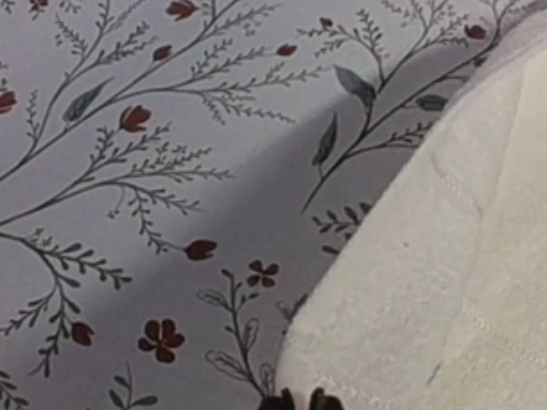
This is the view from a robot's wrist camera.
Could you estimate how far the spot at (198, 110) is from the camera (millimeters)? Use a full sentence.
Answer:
The range from the camera to the spot at (198, 110) is 274mm.
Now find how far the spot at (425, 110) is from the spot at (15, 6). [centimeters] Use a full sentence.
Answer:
The distance of the spot at (15, 6) from the spot at (425, 110) is about 23.7cm.
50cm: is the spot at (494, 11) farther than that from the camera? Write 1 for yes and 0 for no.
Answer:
0
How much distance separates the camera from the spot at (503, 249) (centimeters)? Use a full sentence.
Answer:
In this image, the depth of the spot at (503, 249) is roughly 22.8cm.
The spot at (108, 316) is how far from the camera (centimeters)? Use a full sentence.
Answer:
The spot at (108, 316) appears at a camera distance of 22.7cm.
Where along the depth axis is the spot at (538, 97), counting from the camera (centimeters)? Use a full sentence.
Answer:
The spot at (538, 97) has a depth from the camera of 25.4cm.
